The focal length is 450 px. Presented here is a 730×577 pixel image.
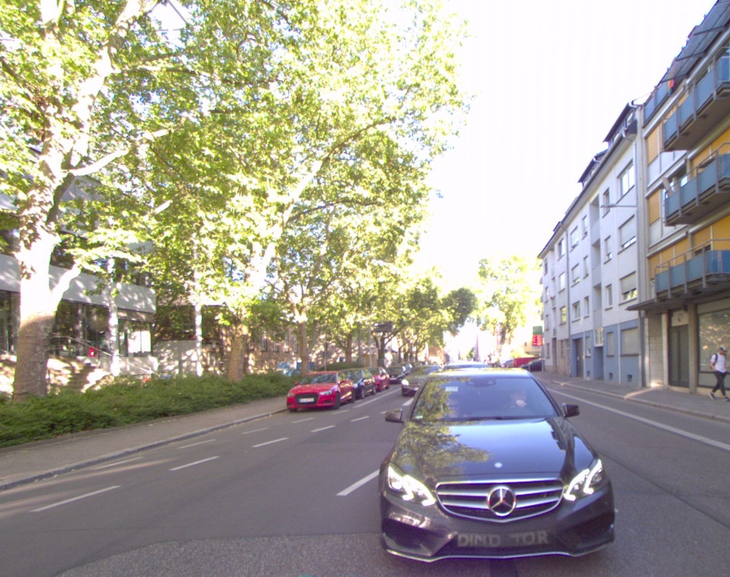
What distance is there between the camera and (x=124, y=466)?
30.2 feet

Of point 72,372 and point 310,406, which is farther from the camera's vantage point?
point 72,372

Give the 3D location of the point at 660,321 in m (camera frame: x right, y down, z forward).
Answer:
(13.48, 1.32, 18.45)

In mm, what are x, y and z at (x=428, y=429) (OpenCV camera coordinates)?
(775, 1679, 5197)

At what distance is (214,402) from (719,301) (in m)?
17.8

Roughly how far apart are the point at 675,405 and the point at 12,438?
16897 millimetres

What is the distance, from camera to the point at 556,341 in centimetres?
4077

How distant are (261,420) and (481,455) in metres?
13.0

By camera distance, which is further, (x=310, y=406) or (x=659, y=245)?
(x=659, y=245)

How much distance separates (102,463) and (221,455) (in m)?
2.00

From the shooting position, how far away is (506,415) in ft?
16.6

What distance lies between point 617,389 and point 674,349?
12.5ft

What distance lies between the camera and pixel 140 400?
46.8 ft

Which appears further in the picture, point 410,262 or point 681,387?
point 410,262

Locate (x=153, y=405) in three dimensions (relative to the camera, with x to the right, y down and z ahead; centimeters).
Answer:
(-591, 350, 1433)

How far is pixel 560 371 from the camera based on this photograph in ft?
123

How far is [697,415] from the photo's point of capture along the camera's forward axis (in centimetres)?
1053

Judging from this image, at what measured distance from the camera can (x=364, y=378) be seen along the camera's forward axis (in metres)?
21.8

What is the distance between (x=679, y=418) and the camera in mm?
10632

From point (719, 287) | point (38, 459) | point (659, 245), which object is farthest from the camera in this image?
point (659, 245)

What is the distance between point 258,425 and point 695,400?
14.6m

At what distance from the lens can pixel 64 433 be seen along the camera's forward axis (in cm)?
1110

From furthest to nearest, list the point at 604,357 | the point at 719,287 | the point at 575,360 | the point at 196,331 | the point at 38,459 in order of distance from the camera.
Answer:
the point at 196,331 → the point at 575,360 → the point at 604,357 → the point at 719,287 → the point at 38,459
